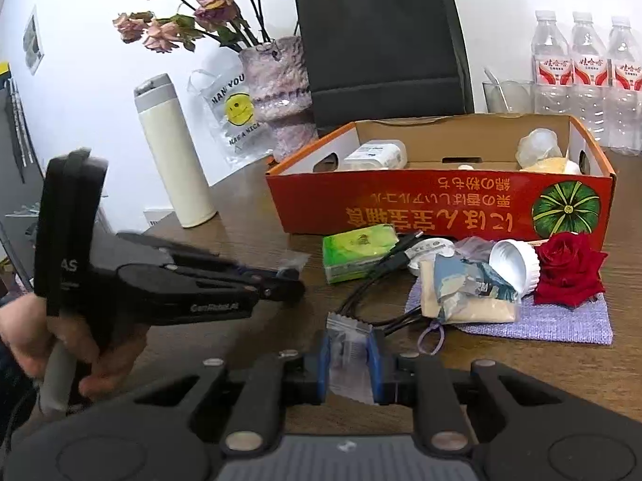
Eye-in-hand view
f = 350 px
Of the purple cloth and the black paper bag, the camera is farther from the black paper bag.
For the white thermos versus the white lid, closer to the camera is the white lid.
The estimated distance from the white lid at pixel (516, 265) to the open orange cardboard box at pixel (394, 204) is 12.3 cm.
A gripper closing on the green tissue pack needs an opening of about 5.9 cm.
